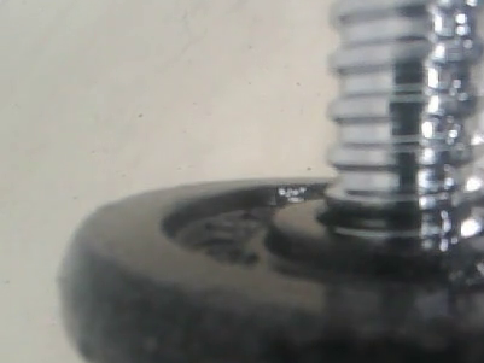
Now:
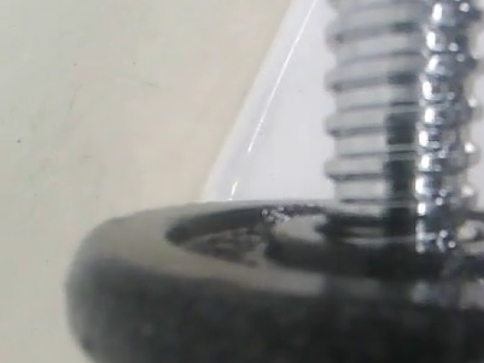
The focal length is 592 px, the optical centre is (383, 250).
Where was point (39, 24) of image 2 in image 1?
out of view
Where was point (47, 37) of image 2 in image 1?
out of view
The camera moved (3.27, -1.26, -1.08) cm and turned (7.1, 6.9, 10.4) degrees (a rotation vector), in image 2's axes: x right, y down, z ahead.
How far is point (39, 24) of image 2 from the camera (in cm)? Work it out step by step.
Match in image 1: out of view, so can't triangulate
Estimated depth ≈ 43.8 cm
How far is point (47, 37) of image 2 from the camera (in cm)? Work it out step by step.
Match in image 1: out of view, so can't triangulate
Estimated depth ≈ 42.8 cm
